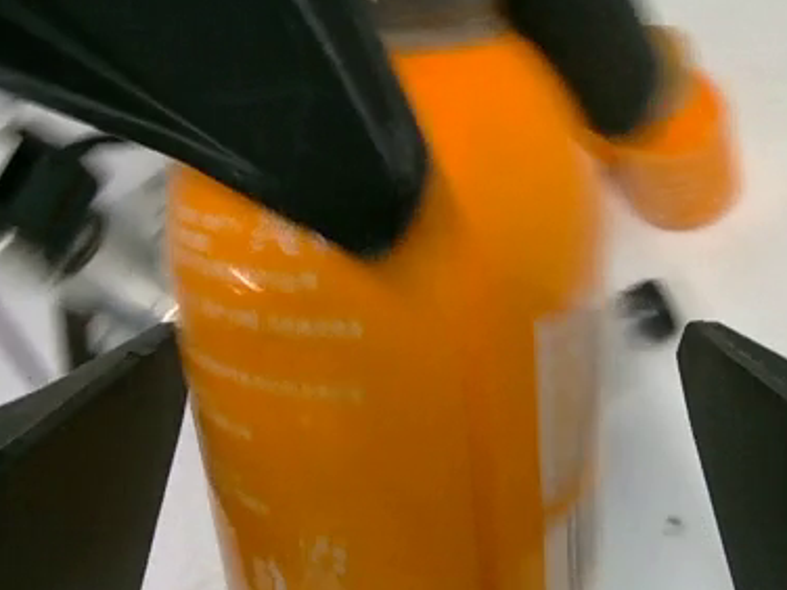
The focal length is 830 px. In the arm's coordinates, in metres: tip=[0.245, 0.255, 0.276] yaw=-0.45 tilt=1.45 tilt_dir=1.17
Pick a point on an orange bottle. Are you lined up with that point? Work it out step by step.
Orange bottle: pixel (394, 406)
Spot straight below the gripper: (432, 344)
Error right in the picture ≈ 0.010 m, ignoring height (the point only appears left of the landing spot because of the viewpoint)
Error up in the picture ≈ -0.026 m
Picture right, in the arm's axes = (cos(yaw), sin(yaw)) = (cos(-0.45), sin(-0.45)) = (0.900, -0.435)
Picture up, in the arm's axes = (-sin(yaw), cos(yaw)) = (0.435, 0.900)
Move = error right · picture right + error up · picture up = 0.010 · (0.900, -0.435) + (-0.026) · (0.435, 0.900) = (-0.002, -0.028) m
New position = tip + move = (0.245, 0.255) + (-0.002, -0.028) = (0.243, 0.227) m
Length of the move = √((-0.002)² + (-0.028)²) = 0.028 m
Lined up (within 0.02 m)? 0.028 ≥ 0.02, so no
